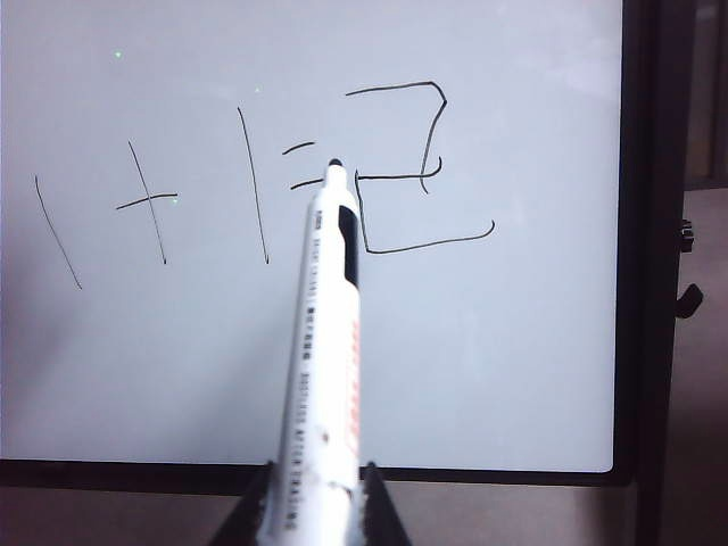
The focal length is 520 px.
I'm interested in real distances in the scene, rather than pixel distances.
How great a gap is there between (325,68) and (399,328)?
0.216 m

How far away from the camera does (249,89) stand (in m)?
0.380

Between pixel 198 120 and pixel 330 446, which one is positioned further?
pixel 198 120

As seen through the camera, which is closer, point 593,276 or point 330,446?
point 330,446

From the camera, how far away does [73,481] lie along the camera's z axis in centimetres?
58.0

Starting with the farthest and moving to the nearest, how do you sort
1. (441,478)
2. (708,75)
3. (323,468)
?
(441,478) > (708,75) > (323,468)

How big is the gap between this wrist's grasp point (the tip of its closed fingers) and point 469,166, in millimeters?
313

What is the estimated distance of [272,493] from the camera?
0.284ft

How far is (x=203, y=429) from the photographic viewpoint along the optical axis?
1.781 feet

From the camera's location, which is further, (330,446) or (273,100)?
(273,100)

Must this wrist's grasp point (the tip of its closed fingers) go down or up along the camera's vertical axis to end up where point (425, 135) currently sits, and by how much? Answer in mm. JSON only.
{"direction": "up", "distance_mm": 135}

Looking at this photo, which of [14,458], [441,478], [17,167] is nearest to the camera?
[17,167]

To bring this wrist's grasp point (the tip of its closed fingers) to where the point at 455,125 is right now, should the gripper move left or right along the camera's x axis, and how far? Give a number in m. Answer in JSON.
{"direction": "right", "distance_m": 0.069}

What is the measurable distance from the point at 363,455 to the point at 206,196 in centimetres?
29.3

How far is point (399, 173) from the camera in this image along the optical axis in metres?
0.387

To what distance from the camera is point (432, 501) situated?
0.552m

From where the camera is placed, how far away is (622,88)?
1.100ft

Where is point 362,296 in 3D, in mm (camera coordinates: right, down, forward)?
(-7, 21, 439)

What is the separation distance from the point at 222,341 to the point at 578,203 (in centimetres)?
33.1

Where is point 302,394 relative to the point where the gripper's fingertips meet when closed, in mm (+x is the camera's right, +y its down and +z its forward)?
(-4, -13, 4)

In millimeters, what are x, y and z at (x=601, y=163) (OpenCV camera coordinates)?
(159, -75, 359)

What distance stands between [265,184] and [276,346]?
15.4 cm

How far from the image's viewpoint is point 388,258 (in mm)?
420

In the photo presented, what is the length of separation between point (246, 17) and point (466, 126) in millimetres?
170

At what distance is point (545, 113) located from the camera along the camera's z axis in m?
0.352

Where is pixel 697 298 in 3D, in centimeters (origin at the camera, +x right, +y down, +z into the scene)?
(25.0, 2.1, 39.7)

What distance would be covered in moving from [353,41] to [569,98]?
0.492ft
